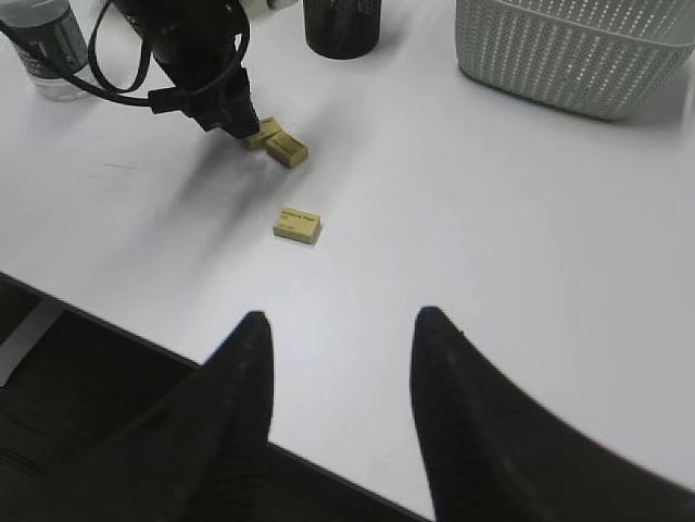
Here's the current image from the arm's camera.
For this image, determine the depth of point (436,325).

108 mm.

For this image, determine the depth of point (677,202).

415 mm.

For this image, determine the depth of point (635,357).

340 mm.

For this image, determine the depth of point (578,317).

356 mm.

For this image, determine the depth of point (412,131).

457 mm.

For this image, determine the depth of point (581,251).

387 mm.

